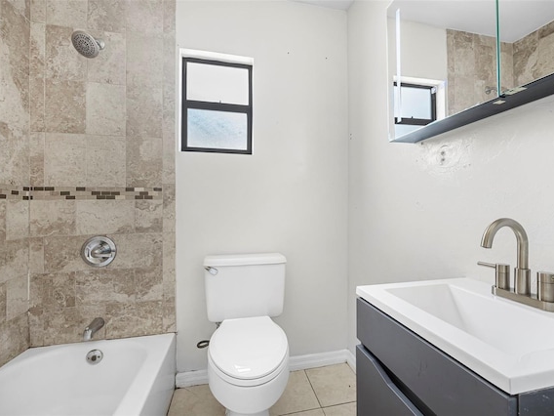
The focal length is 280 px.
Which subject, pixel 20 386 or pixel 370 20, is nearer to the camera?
pixel 20 386

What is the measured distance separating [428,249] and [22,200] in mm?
2011

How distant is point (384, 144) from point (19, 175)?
1904 mm

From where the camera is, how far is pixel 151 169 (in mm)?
1682

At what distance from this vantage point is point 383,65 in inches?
58.8

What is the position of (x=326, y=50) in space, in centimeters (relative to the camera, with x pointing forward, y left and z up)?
(191, -34, 107)

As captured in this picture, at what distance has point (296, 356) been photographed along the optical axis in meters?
1.86

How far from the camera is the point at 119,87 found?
165 centimetres

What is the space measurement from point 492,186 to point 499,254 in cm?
23

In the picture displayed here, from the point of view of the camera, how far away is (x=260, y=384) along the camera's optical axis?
111 centimetres

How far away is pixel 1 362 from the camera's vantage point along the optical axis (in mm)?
1389

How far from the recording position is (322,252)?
1901mm

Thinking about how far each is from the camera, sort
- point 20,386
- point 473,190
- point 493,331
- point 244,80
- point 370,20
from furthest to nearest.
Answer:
point 244,80, point 370,20, point 20,386, point 473,190, point 493,331

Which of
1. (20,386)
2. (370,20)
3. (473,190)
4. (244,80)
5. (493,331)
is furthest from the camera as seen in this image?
(244,80)

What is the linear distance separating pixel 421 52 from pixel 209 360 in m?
1.59

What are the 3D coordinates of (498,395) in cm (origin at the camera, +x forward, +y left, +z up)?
(45, -37, -31)

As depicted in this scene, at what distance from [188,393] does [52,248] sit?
111cm

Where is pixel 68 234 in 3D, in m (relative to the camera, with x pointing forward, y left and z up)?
(1.60, 1.14, -0.15)

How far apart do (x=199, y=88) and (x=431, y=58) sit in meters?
1.40

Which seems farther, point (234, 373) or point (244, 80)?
point (244, 80)

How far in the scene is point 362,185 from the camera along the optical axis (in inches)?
68.3

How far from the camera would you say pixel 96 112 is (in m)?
1.62

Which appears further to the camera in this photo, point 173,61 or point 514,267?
point 173,61
